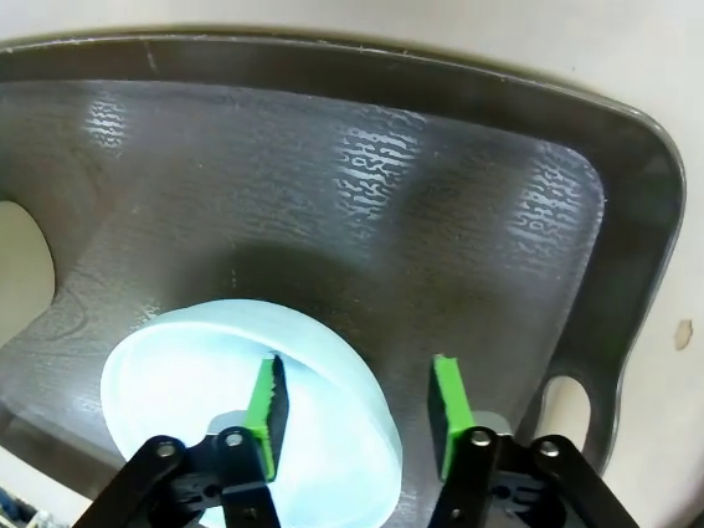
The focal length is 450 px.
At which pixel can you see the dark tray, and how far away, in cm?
(471,118), 13.9 cm

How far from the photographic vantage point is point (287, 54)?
0.12m

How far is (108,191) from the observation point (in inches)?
6.96

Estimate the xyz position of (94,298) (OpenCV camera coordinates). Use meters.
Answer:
(-0.130, 0.017, 0.202)

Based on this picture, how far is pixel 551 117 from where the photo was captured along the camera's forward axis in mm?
124

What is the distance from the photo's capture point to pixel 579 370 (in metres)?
0.16

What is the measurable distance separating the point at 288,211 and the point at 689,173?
0.15m

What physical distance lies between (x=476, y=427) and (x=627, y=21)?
0.14 m

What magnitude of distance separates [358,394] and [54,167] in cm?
17.3

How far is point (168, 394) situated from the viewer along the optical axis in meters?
0.16

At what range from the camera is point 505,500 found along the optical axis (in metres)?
0.10

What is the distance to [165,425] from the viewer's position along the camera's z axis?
0.17m

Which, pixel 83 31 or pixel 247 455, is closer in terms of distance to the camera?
pixel 247 455

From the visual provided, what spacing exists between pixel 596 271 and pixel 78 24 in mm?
235

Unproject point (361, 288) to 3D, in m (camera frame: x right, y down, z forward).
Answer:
(0.004, 0.009, 0.172)

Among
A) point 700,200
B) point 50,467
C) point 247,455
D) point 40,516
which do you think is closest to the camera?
point 247,455

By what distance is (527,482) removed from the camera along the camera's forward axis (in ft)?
0.30

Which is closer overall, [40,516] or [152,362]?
[152,362]

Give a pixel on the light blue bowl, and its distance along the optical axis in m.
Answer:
[196,380], 0.165 m
